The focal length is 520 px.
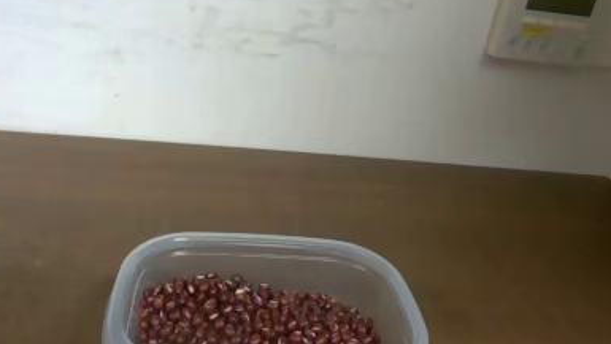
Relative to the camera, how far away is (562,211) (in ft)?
1.956

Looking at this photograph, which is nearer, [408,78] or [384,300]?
[384,300]

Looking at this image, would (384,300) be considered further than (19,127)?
No

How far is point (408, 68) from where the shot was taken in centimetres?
61.2

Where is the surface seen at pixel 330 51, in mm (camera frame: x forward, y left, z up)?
(590, -27, 134)

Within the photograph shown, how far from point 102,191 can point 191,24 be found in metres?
0.203

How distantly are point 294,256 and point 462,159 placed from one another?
0.417m

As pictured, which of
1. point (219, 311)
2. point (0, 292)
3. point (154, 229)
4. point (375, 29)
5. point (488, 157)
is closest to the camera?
point (219, 311)

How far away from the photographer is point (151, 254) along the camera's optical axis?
0.942 feet

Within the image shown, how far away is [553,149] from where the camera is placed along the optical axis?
0.686 metres

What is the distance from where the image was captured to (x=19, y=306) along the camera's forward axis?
0.331 m

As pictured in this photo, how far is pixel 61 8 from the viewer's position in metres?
0.532

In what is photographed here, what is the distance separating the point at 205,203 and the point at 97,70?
206mm

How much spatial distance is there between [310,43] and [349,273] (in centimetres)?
33.6

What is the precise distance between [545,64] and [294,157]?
0.318m

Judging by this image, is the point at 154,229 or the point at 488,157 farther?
the point at 488,157

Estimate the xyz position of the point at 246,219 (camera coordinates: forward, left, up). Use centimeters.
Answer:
(47.6, 5.5, -4.5)

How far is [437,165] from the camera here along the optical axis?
666 millimetres

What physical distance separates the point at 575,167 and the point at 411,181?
9.93 inches

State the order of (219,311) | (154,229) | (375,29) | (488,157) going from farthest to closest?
(488,157) > (375,29) > (154,229) > (219,311)

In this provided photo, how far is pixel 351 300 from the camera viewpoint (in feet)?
1.044

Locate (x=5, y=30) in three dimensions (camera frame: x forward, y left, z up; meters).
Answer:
(0.533, 0.313, 0.147)

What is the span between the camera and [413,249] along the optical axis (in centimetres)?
47.3
